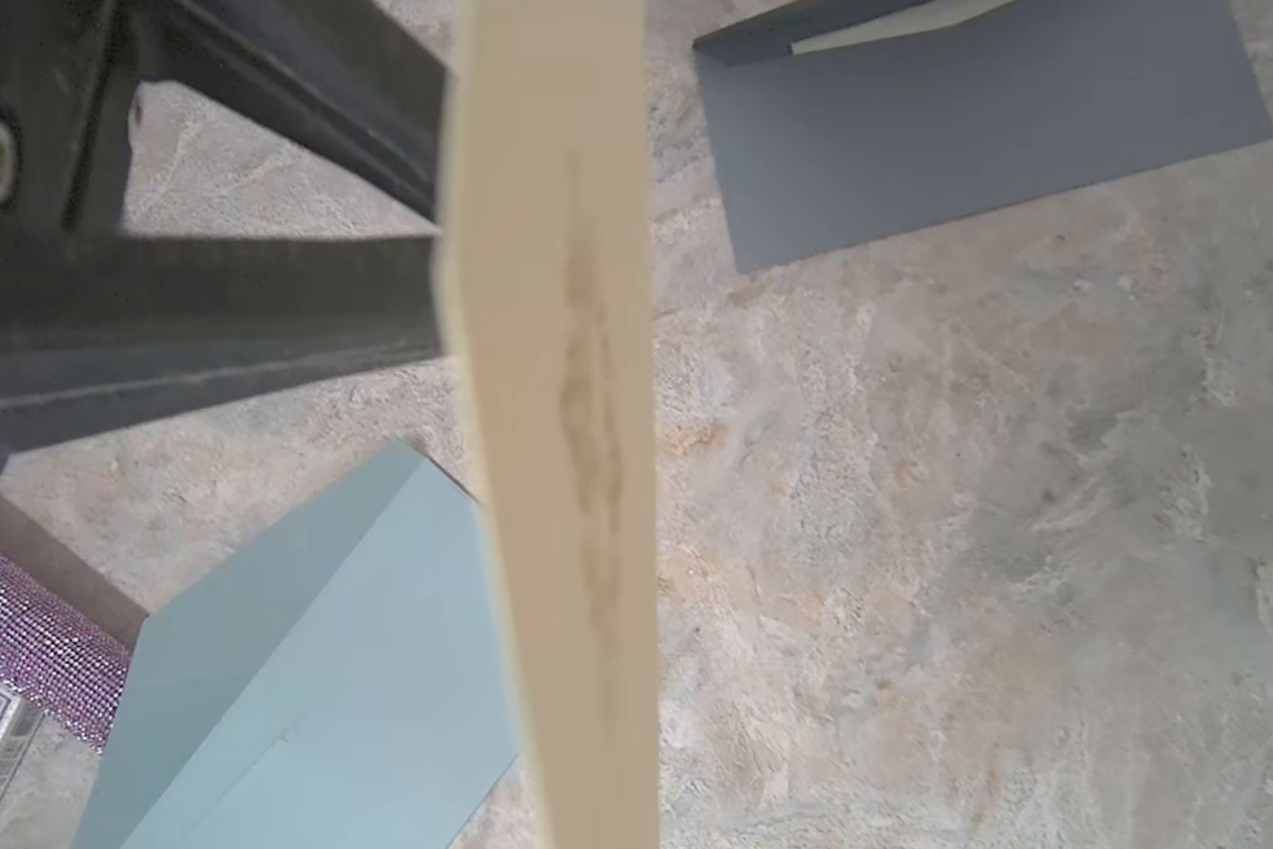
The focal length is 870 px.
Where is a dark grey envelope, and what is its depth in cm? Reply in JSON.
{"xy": [1091, 82], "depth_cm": 37.6}
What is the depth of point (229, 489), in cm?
40.5
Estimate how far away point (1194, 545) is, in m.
0.330
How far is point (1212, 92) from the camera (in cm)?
36.6
